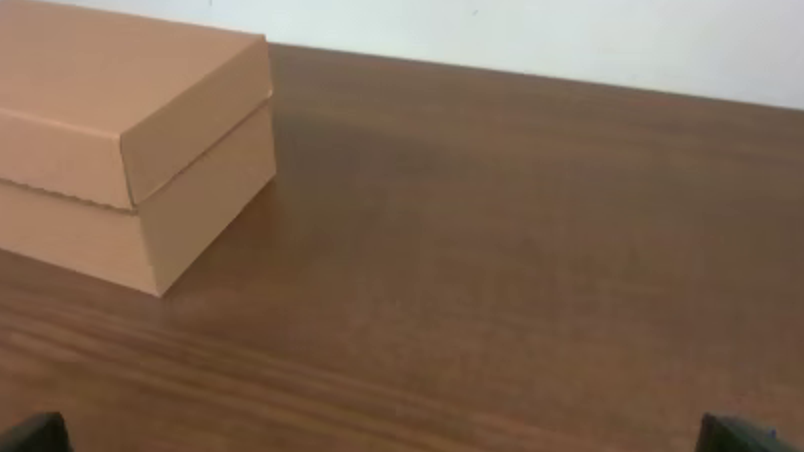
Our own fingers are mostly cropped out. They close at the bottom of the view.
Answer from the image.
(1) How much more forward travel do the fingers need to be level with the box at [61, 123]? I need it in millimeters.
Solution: Around 212 mm
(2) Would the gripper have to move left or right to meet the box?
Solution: Left
